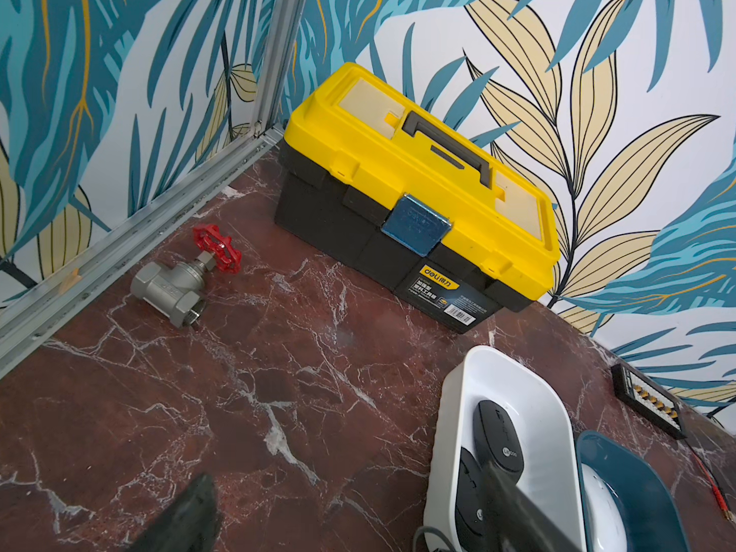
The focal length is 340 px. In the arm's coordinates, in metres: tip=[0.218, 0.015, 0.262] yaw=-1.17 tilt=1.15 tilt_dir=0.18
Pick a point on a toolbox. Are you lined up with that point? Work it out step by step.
Toolbox: pixel (395, 197)
Going straight down, the gripper lands at: (209, 534)
Offset right in the picture ≈ 0.112 m
Offset up in the picture ≈ 0.289 m
Picture right, in the arm's axes = (cos(yaw), sin(yaw)) = (cos(-1.17), sin(-1.17)) = (0.390, -0.921)
Picture up, in the arm's axes = (-sin(yaw), cos(yaw)) = (0.921, 0.390)
Move = offset right · picture right + offset up · picture up = 0.112 · (0.390, -0.921) + 0.289 · (0.921, 0.390) = (0.310, 0.010) m
Target = tip + move = (0.218, 0.015) + (0.310, 0.010) = (0.528, 0.025) m
Length of the move = √(0.310² + 0.010²) = 0.310 m
Lined up (within 0.02 m)? 0.310 ≥ 0.02, so no
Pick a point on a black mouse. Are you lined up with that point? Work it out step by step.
Black mouse: pixel (496, 438)
Going straight down, the gripper lands at: (209, 534)
Offset right in the picture ≈ 0.315 m
Offset up in the picture ≈ 0.097 m
Picture right, in the arm's axes = (cos(yaw), sin(yaw)) = (cos(-1.17), sin(-1.17)) = (0.390, -0.921)
Picture up, in the arm's axes = (-sin(yaw), cos(yaw)) = (0.921, 0.390)
Move = offset right · picture right + offset up · picture up = 0.315 · (0.390, -0.921) + 0.097 · (0.921, 0.390) = (0.212, -0.252) m
Target = tip + move = (0.218, 0.015) + (0.212, -0.252) = (0.430, -0.237) m
Length of the move = √(0.212² + (-0.252)²) = 0.329 m
Lined up (within 0.02 m)? 0.329 ≥ 0.02, so no
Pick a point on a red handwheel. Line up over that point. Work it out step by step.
Red handwheel: pixel (213, 241)
Going straight down, the gripper lands at: (209, 534)
Offset right in the picture ≈ -0.059 m
Offset up in the picture ≈ 0.253 m
Picture right, in the arm's axes = (cos(yaw), sin(yaw)) = (cos(-1.17), sin(-1.17)) = (0.390, -0.921)
Picture up, in the arm's axes = (-sin(yaw), cos(yaw)) = (0.921, 0.390)
Move = offset right · picture right + offset up · picture up = -0.059 · (0.390, -0.921) + 0.253 · (0.921, 0.390) = (0.210, 0.153) m
Target = tip + move = (0.218, 0.015) + (0.210, 0.153) = (0.428, 0.168) m
Length of the move = √(0.210² + 0.153²) = 0.260 m
Lined up to begin with (within 0.02 m)? 0.260 ≥ 0.02, so no
